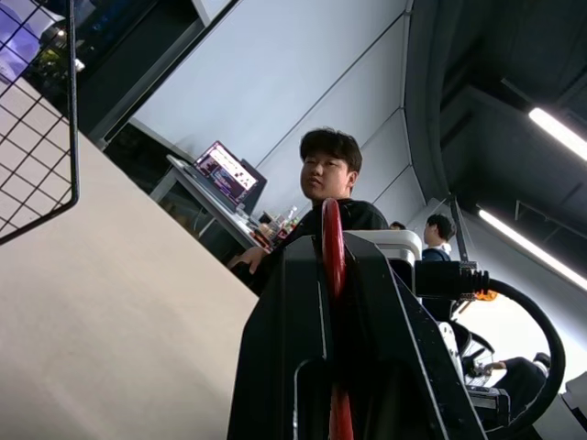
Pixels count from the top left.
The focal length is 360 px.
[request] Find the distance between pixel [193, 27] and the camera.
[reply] 55.2 in
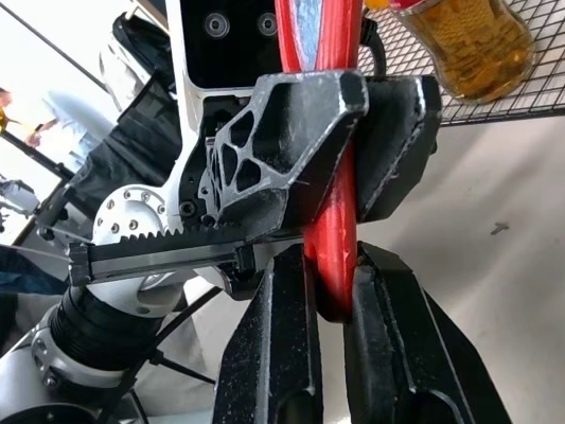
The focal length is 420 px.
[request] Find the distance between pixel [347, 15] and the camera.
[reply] 2.8 in
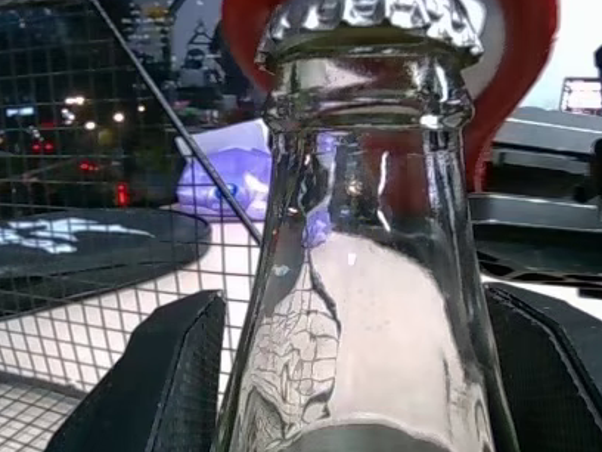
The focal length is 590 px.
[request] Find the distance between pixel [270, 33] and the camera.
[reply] 3.1 in
